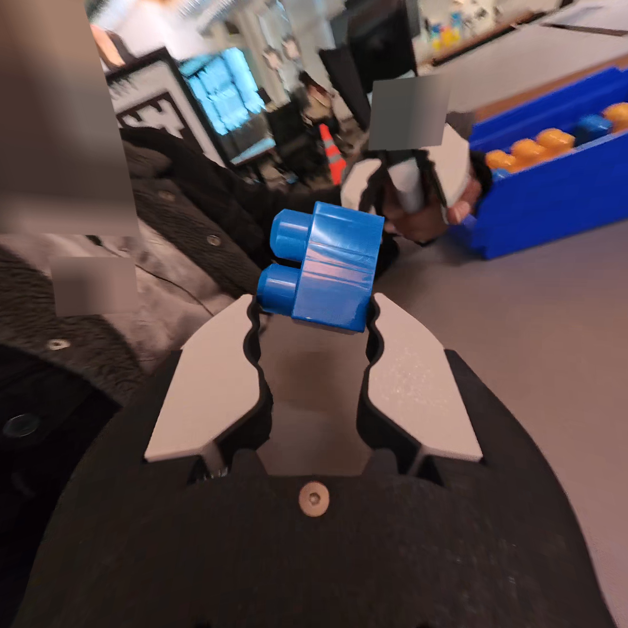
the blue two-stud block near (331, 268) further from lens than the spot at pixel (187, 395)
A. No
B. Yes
B.
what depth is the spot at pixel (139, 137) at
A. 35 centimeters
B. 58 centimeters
A.
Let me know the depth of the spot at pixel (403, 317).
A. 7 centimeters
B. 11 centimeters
B.
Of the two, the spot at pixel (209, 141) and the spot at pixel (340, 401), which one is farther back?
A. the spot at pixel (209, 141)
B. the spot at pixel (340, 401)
A.
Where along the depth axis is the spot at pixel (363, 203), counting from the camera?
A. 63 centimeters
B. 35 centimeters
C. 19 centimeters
C.
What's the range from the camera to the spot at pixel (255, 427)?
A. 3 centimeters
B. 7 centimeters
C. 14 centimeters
B.
